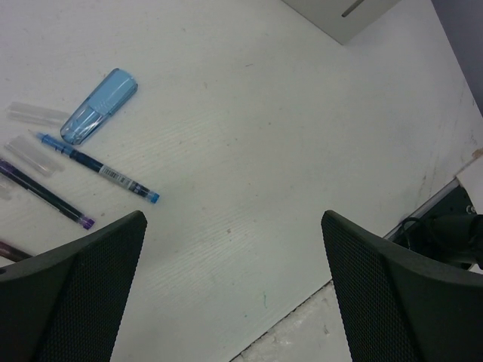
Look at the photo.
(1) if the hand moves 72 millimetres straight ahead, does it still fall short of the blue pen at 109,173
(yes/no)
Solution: Yes.
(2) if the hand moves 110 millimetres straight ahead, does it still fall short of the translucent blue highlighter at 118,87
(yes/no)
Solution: Yes.
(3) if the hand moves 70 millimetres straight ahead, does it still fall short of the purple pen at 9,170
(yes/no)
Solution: Yes.
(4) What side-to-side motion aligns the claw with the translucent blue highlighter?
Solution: Around 110 millimetres left.
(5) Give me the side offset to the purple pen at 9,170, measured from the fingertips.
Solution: That's 186 millimetres left.
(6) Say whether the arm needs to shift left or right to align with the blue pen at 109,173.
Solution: The answer is left.
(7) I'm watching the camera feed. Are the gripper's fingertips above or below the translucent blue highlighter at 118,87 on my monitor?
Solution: The gripper's fingertips appear below the translucent blue highlighter at 118,87 in the image.
